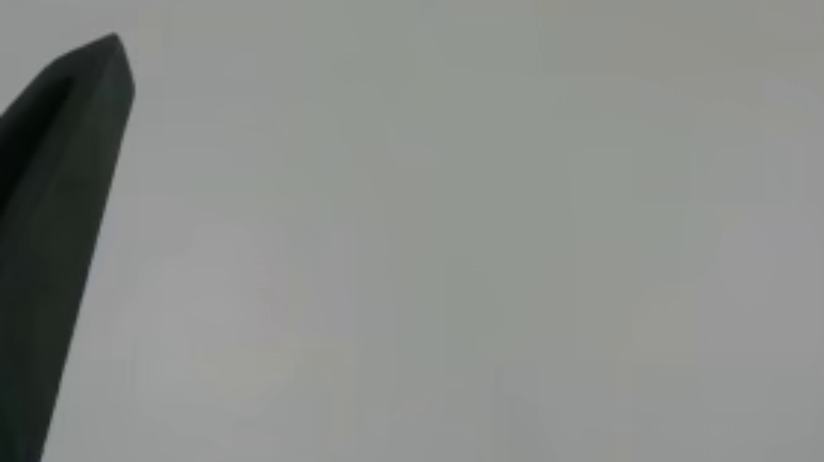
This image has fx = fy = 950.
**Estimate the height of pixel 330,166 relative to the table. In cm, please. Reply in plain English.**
It's 0.0 cm up.

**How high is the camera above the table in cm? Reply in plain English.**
The camera is at 22.4 cm.

